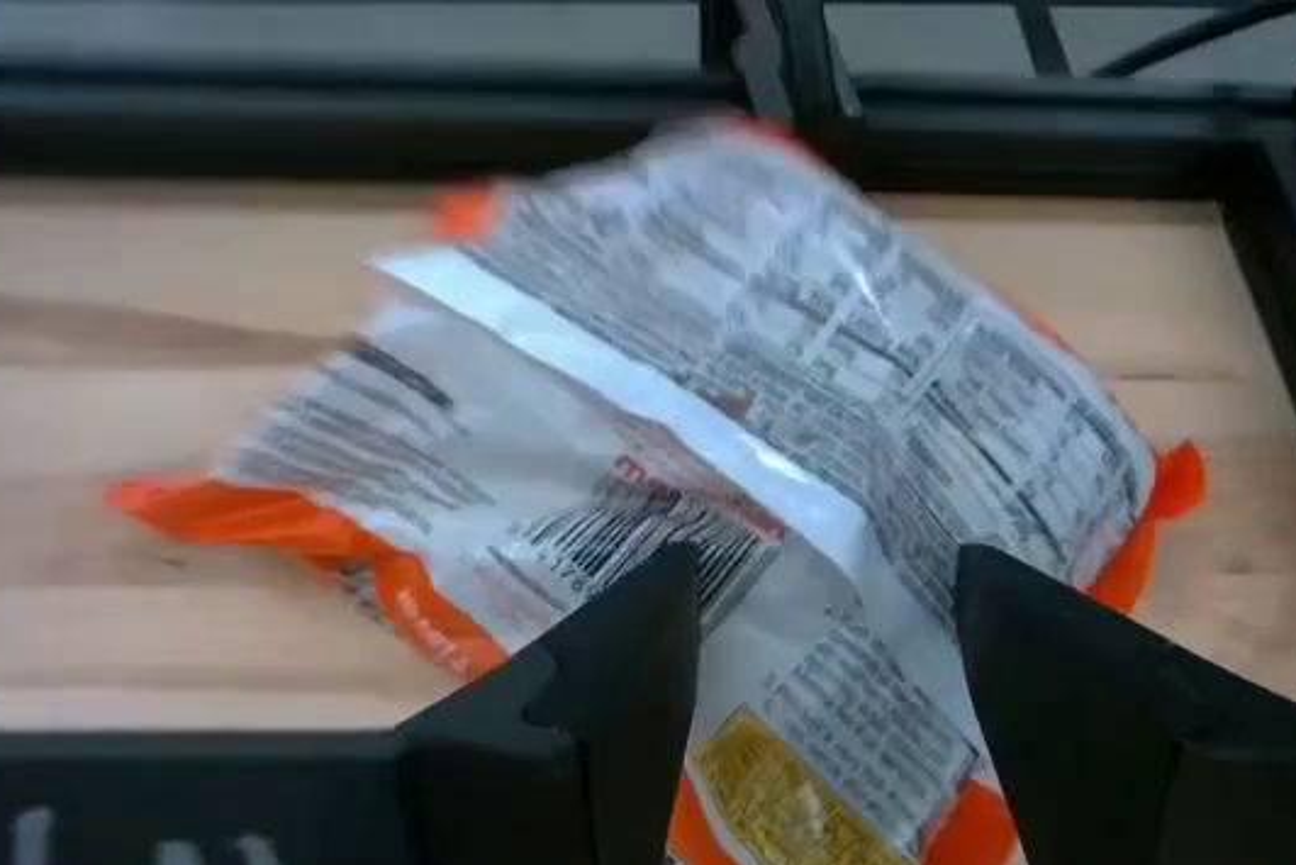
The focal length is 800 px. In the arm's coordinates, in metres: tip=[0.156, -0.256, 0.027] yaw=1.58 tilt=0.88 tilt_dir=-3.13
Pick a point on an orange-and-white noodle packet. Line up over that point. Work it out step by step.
Orange-and-white noodle packet: at (724, 464)
Going straight down, the gripper lands at: (830, 595)
Error right in the picture ≈ -0.015 m
Error up in the picture ≈ 0.016 m
Picture right, in the arm's axes = (cos(yaw), sin(yaw)) = (cos(1.58), sin(1.58)) = (-0.009, 1.000)
Picture up, in the arm's axes = (-sin(yaw), cos(yaw)) = (-1.000, -0.009)
Move = error right × picture right + error up × picture up = -0.015 × (-0.009, 1.000) + 0.016 × (-1.000, -0.009) = (-0.016, -0.015) m
New position = tip + move = (0.156, -0.256) + (-0.016, -0.015) = (0.140, -0.271) m
Distance to move = √((-0.016)² + (-0.015)²) = 0.022 m
Lined up to begin with (within 0.02 m)? 0.022 ≥ 0.02, so no
